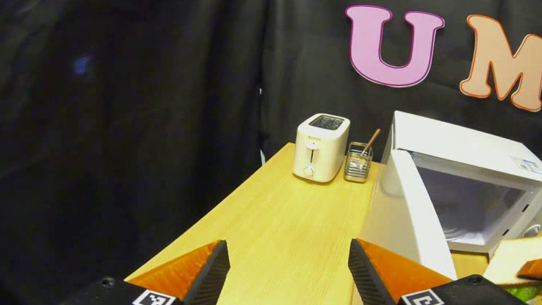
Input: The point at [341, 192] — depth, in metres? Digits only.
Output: 0.602
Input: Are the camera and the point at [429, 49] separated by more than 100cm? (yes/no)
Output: No.
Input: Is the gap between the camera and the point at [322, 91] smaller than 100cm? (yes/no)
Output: Yes.
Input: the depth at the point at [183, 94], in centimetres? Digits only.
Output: 57.2
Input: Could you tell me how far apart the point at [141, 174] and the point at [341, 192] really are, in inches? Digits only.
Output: 20.8
